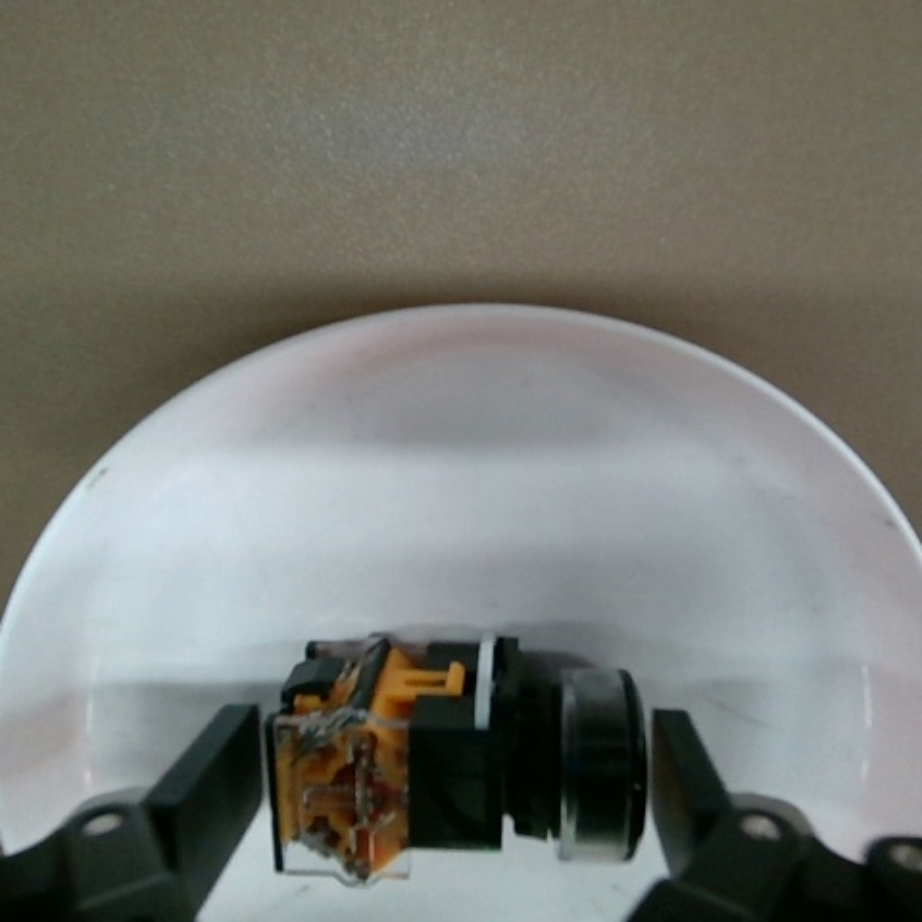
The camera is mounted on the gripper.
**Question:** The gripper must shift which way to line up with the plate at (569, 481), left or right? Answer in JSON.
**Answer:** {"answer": "right"}

